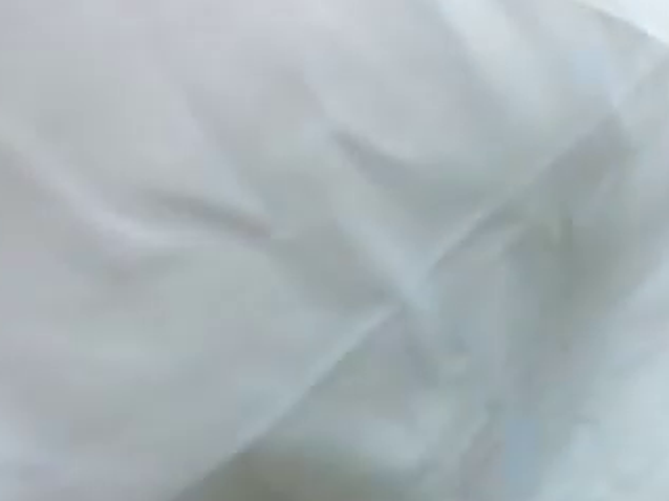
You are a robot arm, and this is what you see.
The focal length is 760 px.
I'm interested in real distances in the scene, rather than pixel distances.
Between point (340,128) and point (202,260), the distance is 1.6cm.
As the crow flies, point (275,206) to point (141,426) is 2.2cm.
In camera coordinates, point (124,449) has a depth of 6.1cm.
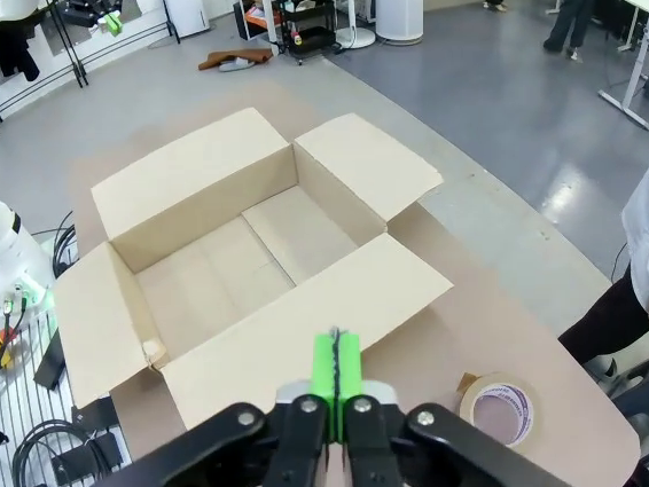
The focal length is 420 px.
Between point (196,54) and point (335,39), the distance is 126.2cm.
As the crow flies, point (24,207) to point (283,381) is 263.5cm.
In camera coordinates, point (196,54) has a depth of 330.4cm.
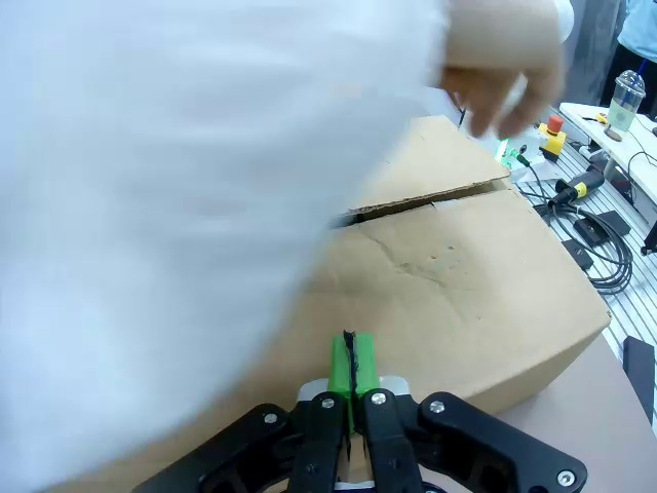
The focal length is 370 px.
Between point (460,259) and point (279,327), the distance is 11.7cm.
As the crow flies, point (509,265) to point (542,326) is 4.6cm.
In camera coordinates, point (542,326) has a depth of 18.3cm.
